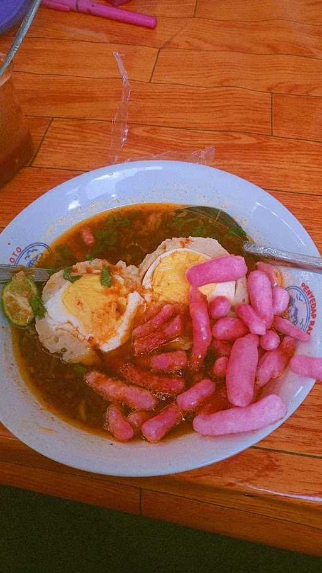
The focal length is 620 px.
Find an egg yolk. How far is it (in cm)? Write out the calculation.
Pixel: (96, 305)
Endpoints: (74, 282), (116, 331)
Size in pixels = √((116 − 74)² + (331 − 282)²) = 65 px
Actual size ≈ 4.0 cm
Distance from the camera = focal length × actual size ÷ size in pixels = 620 × 4.0 ÷ 65 = 38.2 cm
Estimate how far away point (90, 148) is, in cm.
46.8
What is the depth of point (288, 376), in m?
0.331
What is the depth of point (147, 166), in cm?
42.1
